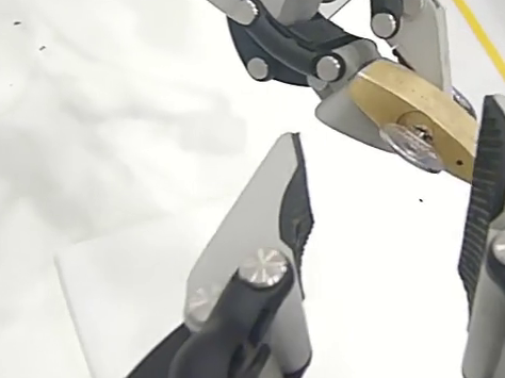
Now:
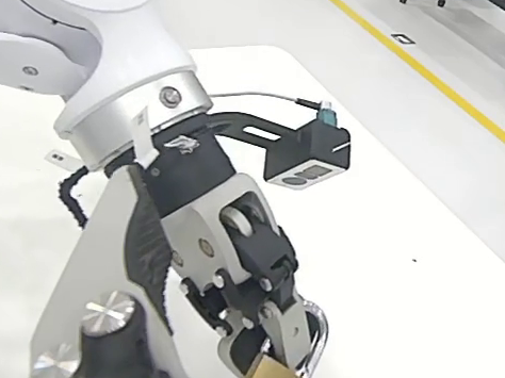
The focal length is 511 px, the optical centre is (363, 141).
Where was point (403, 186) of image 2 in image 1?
hidden
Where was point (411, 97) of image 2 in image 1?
out of view
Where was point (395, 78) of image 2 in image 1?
out of view
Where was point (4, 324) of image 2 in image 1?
out of view
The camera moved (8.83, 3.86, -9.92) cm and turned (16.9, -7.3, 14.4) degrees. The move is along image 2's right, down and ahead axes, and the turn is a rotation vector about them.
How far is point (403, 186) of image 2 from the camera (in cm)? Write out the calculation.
In image 1: hidden, so can't triangulate
Estimated depth ≈ 57.8 cm
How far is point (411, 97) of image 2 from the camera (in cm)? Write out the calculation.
In image 1: out of view, so can't triangulate
Estimated depth ≈ 253.6 cm
